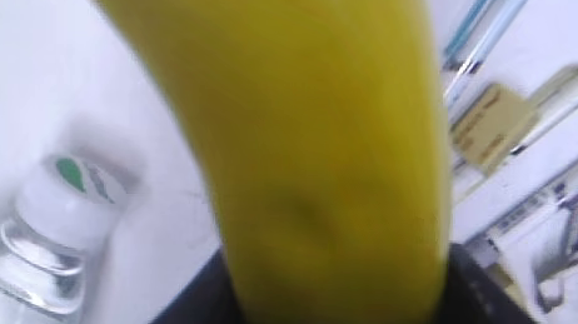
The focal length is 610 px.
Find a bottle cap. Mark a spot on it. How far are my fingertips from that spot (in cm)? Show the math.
Where the fingertips would meet: at (342, 301), depth ≈ 12.0 cm
Bottle cap: at (70, 200), depth ≈ 25.2 cm
Forward = object depth - fingertip depth = 25.2 - 12.0 = 13.2 cm
Right of the fingertips ≈ -10.8 cm
Down from the fingertips ≈ -0.2 cm
Distance = √(forward² + right² + down²) = √(13.2² + (-10.8)² + (-0.2)²) = 17.1 cm
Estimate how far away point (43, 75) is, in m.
0.241
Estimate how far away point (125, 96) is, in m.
0.249
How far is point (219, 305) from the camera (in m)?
0.092
